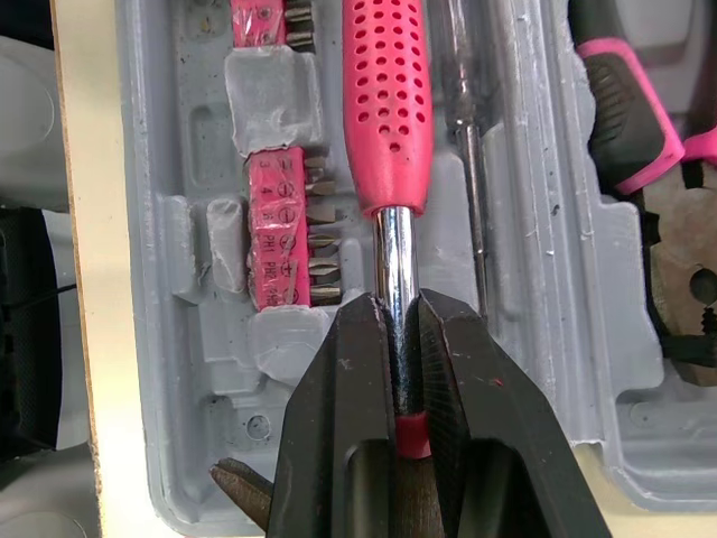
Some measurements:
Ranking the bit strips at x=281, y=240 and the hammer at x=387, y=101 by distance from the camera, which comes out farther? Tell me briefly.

The bit strips is farther.

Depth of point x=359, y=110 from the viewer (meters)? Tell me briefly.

That's 0.104 m.

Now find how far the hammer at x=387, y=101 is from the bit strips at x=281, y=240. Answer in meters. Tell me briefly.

Approximately 0.050 m.

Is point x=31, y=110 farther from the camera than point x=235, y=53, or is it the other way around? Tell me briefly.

Point x=31, y=110 is deeper.

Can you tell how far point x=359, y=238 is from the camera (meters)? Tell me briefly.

Depth: 0.134 m.

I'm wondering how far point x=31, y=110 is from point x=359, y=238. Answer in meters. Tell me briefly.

My estimate is 0.219 m.

